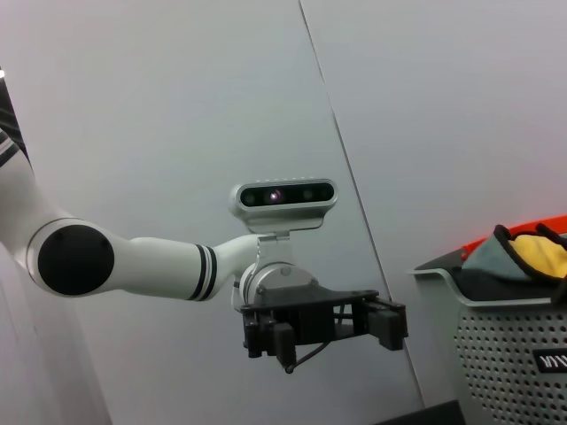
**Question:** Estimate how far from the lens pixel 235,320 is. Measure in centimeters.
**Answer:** Approx. 68.4 centimeters

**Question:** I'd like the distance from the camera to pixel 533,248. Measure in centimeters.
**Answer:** Approx. 53.7 centimeters

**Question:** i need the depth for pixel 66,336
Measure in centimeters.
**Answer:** Approx. 257.9 centimeters

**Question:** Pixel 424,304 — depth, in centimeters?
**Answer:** Approx. 55.7 centimeters

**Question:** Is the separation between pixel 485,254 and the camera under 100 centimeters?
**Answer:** Yes

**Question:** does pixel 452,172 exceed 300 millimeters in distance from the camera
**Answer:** Yes

